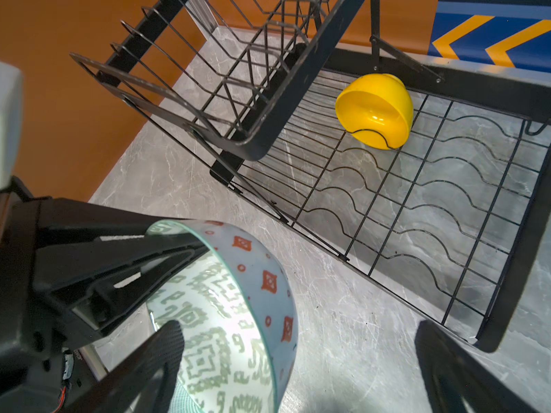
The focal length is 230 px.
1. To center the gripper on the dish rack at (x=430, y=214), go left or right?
Right.
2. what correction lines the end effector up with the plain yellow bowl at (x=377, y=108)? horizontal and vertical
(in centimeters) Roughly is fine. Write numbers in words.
Right twelve centimetres / up four centimetres.
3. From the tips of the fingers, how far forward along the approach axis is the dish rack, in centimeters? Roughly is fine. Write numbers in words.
Twenty-one centimetres.
